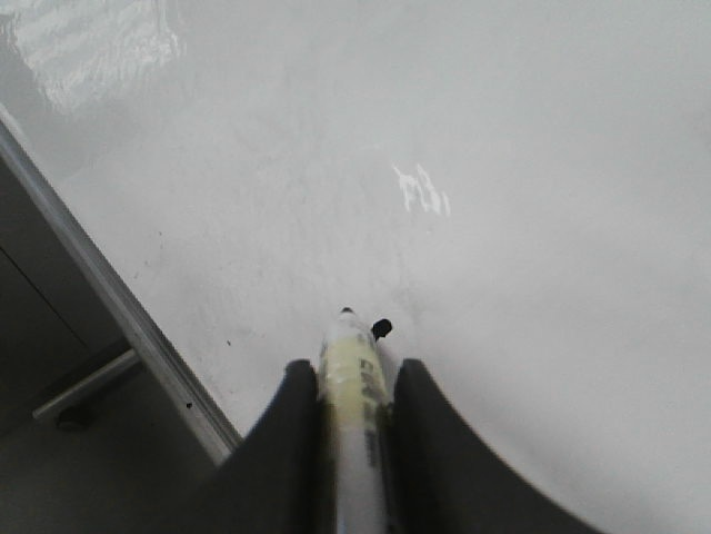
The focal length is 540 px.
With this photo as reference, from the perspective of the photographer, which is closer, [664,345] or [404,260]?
[664,345]

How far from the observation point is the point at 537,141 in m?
0.177

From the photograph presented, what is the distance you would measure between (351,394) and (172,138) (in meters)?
0.247

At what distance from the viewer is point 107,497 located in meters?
1.162

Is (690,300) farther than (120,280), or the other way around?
(120,280)

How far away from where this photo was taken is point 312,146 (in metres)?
0.238

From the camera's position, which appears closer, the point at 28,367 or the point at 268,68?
the point at 268,68

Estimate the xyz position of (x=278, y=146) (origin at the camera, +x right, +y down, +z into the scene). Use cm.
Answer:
(-3.8, -5.0, 25.1)

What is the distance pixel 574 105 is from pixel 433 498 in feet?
0.454

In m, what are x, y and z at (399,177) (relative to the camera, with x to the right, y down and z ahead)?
(0.015, -0.030, 0.209)

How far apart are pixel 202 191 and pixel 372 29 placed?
4.79 inches

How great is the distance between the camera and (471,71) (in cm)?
19.2

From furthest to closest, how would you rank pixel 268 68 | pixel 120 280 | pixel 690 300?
pixel 120 280
pixel 268 68
pixel 690 300

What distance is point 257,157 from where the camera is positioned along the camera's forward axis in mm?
259

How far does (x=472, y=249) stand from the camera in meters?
0.189

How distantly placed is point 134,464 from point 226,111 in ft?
3.682

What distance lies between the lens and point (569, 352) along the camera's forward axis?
0.549 ft

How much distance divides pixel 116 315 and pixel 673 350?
0.913 feet

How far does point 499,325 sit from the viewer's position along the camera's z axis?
18.2 cm

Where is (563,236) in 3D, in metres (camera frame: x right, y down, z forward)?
(0.063, -0.006, 0.170)

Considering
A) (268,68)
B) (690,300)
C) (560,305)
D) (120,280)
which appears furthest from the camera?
(120,280)

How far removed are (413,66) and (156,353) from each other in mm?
198

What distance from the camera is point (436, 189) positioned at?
0.199m
